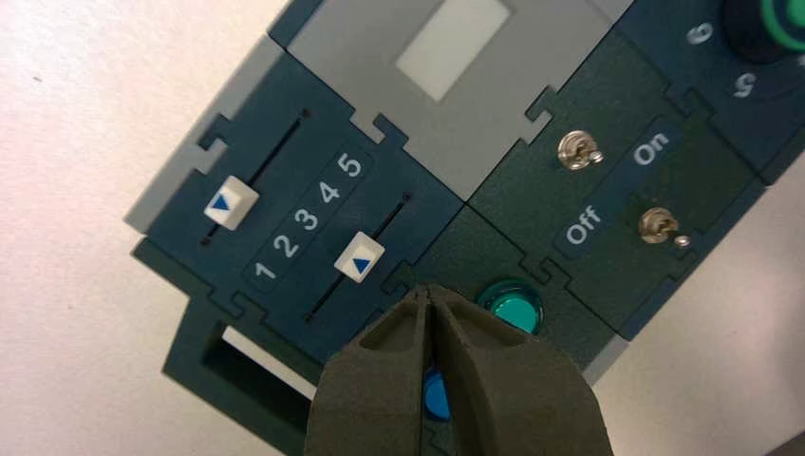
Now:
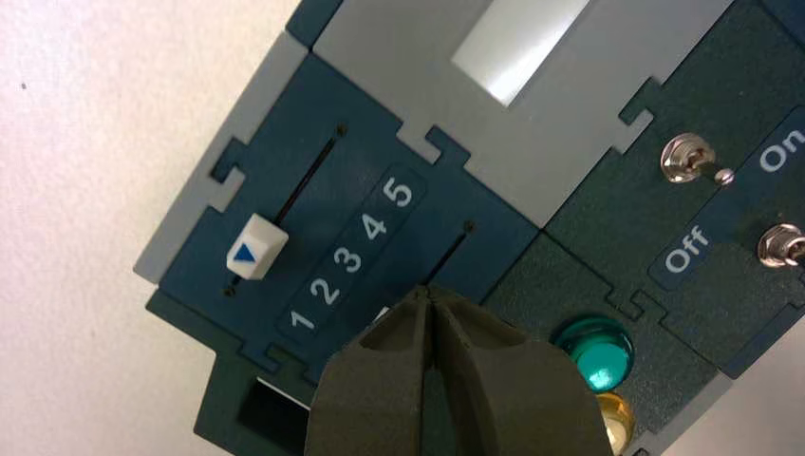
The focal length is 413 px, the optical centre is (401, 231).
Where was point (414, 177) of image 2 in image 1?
[363, 153]
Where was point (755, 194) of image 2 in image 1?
[633, 182]
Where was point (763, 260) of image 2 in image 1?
[644, 237]
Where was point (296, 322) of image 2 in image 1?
[260, 272]
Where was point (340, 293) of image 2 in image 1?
[299, 247]
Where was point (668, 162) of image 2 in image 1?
[563, 153]
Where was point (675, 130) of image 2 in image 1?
[568, 128]
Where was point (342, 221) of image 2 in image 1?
[303, 187]
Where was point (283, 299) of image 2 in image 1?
[250, 251]
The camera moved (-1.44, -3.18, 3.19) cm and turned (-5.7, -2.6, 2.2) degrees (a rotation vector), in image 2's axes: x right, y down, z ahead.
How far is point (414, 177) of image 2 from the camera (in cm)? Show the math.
In image 1: (363, 153)
Lens distortion: small
Without the rotation = (363, 153) rotated by (5.7, 2.6, -2.2) degrees = (377, 111)
Parallax in y = 111 - 177 = -66 px
Pixels from centre = 111 - 231 = -120 px
Depth = (focal length × move down - pixels from centre × move ahead) / parallax = (413 × (-3.18) - (-120) × 3.19) / (-66) = (-1313.34 - (-382.8)) / (-66) = -930.54 / (-66) = 14.1 cm
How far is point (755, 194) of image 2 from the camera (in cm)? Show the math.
In image 1: (633, 182)
Lens distortion: small
Without the rotation = (633, 182) rotated by (5.7, 2.6, -2.2) degrees = (660, 128)
Parallax in x = 660 - 755 = -95 px
Pixels from centre = 660 - 401 = 259 px
Depth = (focal length × move right - pixels from centre × move ahead) / parallax = (413 × (-1.44) - 259 × 3.19) / (-95) = (-594.72 - 826.21) / (-95) = -1420.93 / (-95) = 15.0 cm
